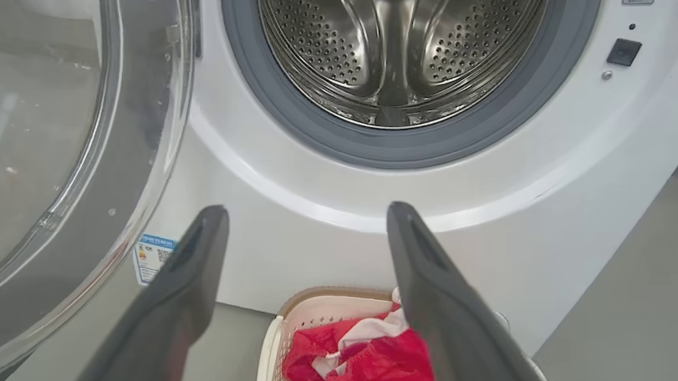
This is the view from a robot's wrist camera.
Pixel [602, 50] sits 14.5 in from the camera.
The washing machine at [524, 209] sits 17.9 in from the camera.
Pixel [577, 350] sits 26.9 in from the camera.
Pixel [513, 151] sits 17.3 in from the camera.
